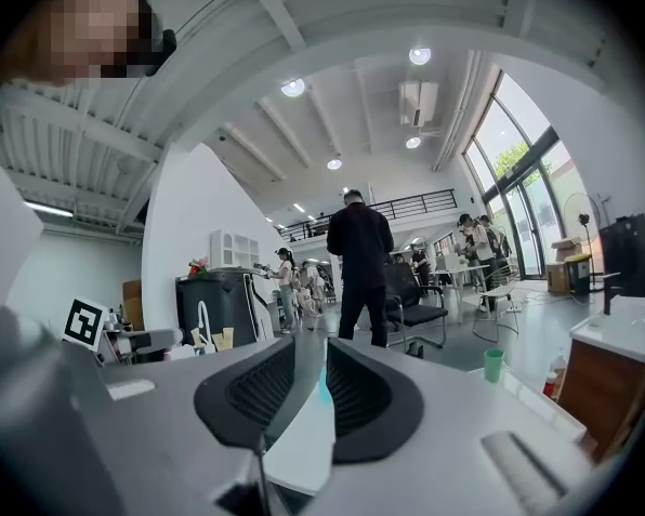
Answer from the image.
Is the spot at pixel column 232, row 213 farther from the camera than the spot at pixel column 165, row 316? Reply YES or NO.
YES.
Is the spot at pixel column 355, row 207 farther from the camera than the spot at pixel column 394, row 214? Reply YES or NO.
NO.
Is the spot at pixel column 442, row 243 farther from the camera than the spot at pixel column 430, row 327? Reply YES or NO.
YES.
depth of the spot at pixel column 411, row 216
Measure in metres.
5.32 m.
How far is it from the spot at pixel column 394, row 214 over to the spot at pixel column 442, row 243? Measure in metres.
3.35 m.
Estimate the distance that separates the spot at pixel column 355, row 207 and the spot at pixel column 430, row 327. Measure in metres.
2.02 m.
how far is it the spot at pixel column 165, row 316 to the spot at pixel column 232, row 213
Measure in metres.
2.46 m.
